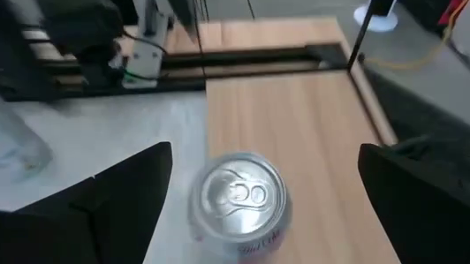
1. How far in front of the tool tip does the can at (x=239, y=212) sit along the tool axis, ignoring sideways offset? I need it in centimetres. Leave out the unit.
4.1
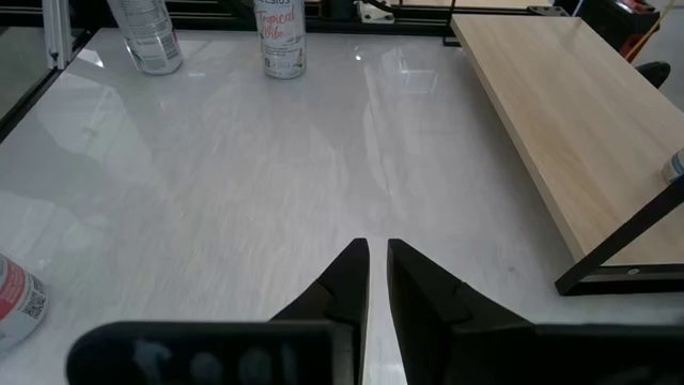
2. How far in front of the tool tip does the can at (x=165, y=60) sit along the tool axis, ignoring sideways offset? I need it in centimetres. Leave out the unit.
36.2
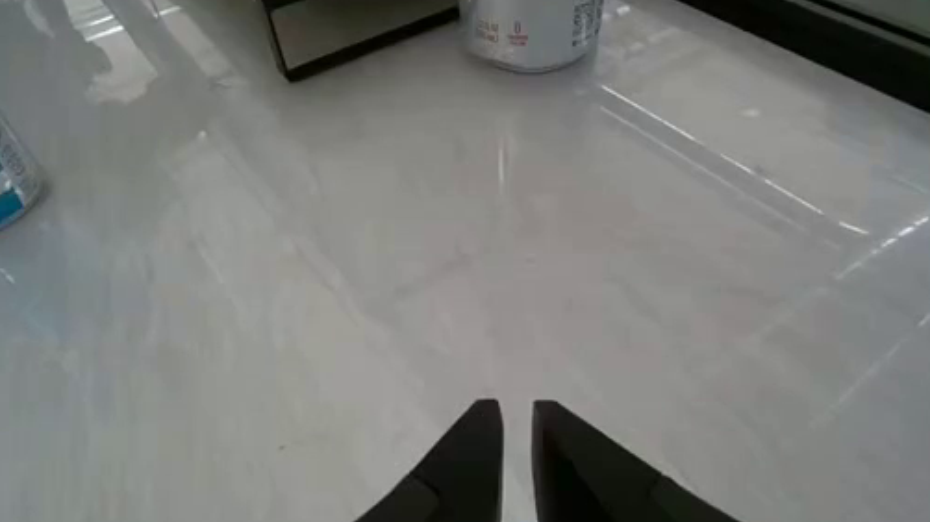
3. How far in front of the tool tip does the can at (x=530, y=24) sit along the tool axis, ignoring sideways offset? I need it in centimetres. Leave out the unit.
19.6
